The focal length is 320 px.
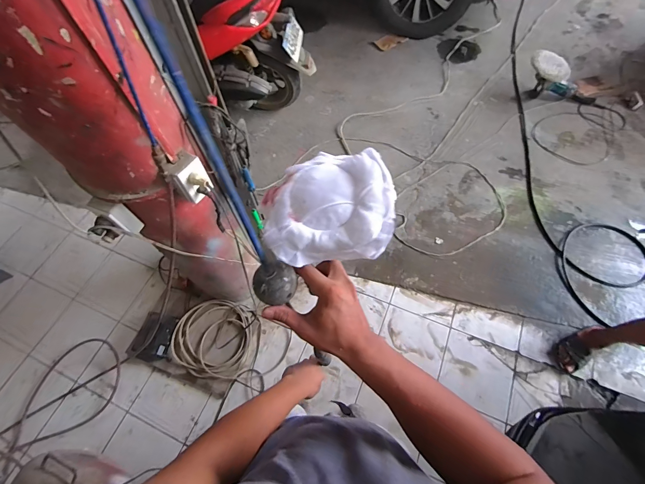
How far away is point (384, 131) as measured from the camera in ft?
7.261

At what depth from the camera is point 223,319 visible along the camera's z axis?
5.235 feet

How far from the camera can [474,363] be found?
150.3 cm

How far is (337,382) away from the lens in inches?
57.54

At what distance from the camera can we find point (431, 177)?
2.013 meters

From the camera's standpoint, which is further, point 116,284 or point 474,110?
point 474,110

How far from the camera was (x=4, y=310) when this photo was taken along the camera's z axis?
5.740 feet

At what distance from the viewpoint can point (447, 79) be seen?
2490 millimetres

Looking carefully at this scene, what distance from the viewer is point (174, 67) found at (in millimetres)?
659

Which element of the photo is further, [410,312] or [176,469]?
[410,312]

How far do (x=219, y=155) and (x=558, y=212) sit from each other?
6.371 feet

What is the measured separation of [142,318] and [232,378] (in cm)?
56.2

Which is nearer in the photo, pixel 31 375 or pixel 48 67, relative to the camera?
pixel 48 67

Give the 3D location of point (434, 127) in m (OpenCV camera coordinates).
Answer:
(0.789, -0.807, 2.227)

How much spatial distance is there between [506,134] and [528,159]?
0.246m

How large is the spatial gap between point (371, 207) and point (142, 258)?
5.884 feet

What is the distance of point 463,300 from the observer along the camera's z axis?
1.619 m

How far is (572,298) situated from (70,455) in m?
2.213

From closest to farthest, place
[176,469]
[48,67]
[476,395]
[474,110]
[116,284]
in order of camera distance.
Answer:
1. [176,469]
2. [48,67]
3. [476,395]
4. [116,284]
5. [474,110]

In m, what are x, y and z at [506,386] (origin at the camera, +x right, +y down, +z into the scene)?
(0.849, 0.664, 1.457)

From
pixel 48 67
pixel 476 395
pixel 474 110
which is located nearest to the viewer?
pixel 48 67

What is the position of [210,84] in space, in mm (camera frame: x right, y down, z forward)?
(-259, -362, 729)

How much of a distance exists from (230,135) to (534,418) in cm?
121.1
